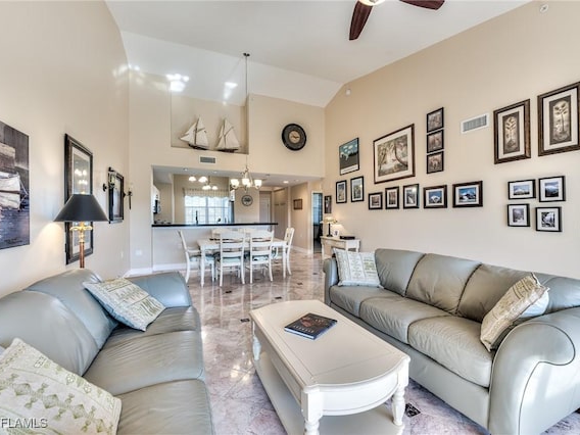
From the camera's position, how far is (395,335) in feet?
6.46

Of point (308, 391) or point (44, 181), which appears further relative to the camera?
point (44, 181)

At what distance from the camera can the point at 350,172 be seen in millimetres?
6292

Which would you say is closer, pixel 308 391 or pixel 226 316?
pixel 308 391

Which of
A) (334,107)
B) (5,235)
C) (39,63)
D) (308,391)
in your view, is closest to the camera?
(308,391)

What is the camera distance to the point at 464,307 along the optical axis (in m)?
2.00

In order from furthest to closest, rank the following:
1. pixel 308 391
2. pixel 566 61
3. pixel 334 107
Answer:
pixel 334 107, pixel 566 61, pixel 308 391

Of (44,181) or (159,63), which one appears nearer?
(44,181)

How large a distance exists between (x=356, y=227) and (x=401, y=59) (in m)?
3.36

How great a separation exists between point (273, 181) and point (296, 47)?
397 cm

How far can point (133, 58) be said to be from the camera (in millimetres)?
5245

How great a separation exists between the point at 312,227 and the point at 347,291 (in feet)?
18.4

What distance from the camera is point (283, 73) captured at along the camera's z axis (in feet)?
19.4

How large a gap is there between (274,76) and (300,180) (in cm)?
293

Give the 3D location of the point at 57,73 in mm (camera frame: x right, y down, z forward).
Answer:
(-2011, -1259, 2468)

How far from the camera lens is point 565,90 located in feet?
8.92

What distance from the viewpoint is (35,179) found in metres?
2.09

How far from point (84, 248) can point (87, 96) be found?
67.6 inches

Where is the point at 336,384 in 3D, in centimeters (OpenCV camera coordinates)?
(22, 76, 123)

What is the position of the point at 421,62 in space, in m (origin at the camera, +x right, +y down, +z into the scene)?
(2.19, -2.57, 4.39)

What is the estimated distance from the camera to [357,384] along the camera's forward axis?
123 cm

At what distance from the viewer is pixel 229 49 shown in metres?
5.04

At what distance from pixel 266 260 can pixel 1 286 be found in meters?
3.65
